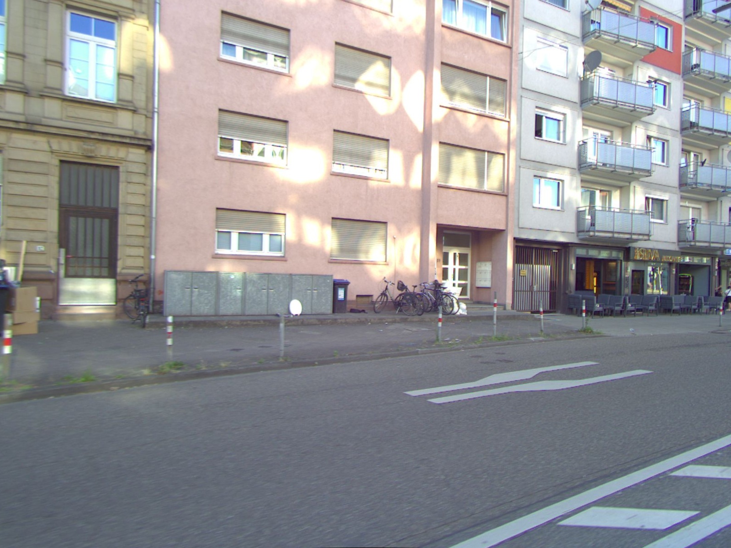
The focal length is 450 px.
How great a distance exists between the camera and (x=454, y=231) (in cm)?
2129

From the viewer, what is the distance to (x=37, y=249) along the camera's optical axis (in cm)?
1160

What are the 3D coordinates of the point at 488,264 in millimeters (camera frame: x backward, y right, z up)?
(-18956, 5190, 396)

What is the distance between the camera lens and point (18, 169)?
1140cm

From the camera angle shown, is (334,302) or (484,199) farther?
(484,199)

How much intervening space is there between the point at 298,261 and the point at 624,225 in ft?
49.3

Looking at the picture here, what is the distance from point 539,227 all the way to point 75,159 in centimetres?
1685

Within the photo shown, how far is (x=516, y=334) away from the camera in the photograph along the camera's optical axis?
474 inches

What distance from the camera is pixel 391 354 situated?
9.39 meters

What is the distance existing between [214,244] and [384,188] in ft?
20.1

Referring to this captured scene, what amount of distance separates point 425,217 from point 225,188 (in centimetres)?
704

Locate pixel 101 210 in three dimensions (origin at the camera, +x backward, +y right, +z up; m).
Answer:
(-12.42, -7.23, 1.67)

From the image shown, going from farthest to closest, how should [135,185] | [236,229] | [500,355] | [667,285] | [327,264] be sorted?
[667,285], [327,264], [236,229], [135,185], [500,355]

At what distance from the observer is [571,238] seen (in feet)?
66.1

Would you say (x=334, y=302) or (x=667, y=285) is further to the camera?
(x=667, y=285)

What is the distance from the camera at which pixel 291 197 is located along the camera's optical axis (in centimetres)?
1464

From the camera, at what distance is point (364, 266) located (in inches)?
624

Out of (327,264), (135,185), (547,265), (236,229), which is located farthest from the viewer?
(547,265)

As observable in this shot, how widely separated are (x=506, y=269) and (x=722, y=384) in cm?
1147

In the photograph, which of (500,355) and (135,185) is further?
(135,185)

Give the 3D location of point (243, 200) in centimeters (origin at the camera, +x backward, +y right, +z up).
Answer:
(-1400, -377, 219)

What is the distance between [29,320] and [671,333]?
17.6m

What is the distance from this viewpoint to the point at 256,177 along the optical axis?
46.5ft
